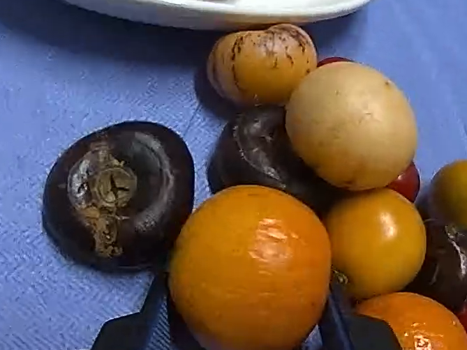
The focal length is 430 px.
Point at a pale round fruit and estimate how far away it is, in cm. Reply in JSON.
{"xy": [348, 125], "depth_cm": 12.0}
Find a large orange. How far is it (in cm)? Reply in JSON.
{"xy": [248, 272], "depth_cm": 9.7}
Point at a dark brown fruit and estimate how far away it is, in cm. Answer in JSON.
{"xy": [118, 196], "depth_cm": 11.5}
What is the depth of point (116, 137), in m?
0.121
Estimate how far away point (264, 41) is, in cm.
14.3
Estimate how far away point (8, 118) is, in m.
0.131
